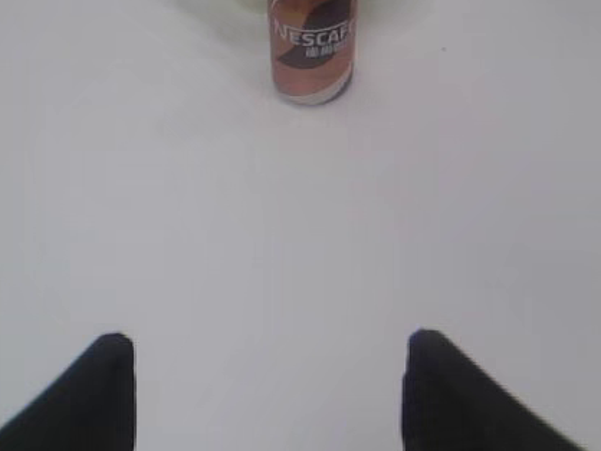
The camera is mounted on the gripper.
**Question:** Need to know the nearer one: point (140,73) or point (30,269).
**Answer:** Point (30,269)

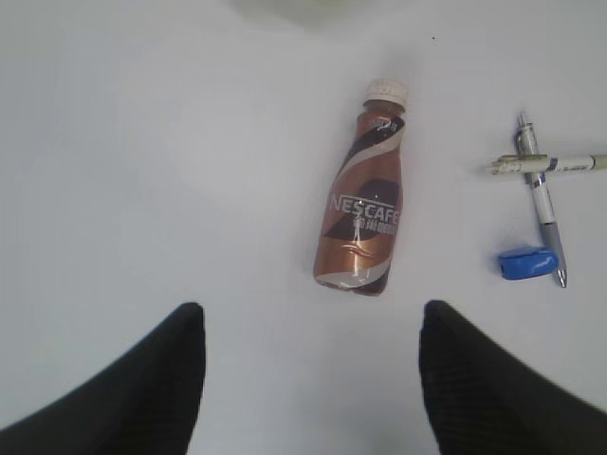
**Question:** Need to know the nearer one: point (161,368) or point (471,167).
**Answer:** Point (161,368)

